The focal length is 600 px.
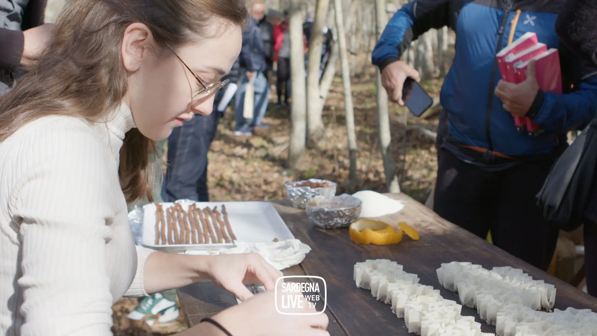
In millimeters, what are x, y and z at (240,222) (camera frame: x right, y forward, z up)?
(-259, 2639, -241)

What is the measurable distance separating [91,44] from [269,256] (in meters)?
1.04

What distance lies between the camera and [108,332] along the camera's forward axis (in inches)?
44.9

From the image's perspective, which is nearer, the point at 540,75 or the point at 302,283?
the point at 302,283

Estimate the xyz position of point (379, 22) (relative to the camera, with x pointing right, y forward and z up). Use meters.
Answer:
(0.75, 5.52, 1.35)

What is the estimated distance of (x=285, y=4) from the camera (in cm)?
3877

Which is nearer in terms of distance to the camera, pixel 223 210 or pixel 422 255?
pixel 422 255

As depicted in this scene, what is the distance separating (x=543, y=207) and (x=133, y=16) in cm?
183

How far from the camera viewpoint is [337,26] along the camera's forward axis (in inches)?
257

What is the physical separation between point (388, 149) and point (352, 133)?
1280mm

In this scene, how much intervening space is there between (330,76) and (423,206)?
7938 mm

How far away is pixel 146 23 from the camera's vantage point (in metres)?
1.42

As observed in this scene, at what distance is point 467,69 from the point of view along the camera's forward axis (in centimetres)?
296

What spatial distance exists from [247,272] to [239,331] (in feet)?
1.28

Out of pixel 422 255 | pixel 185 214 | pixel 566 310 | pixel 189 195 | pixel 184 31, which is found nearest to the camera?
pixel 184 31

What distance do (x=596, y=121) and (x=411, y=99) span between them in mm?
857

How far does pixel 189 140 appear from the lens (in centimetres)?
504

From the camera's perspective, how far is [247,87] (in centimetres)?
957

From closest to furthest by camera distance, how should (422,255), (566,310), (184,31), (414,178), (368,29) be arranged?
(184,31) → (566,310) → (422,255) → (414,178) → (368,29)

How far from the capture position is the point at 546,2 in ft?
9.06

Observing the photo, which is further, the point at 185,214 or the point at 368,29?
the point at 368,29

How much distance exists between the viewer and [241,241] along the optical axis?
7.61 feet

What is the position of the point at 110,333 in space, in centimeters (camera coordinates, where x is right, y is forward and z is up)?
(-36, 115, -32)
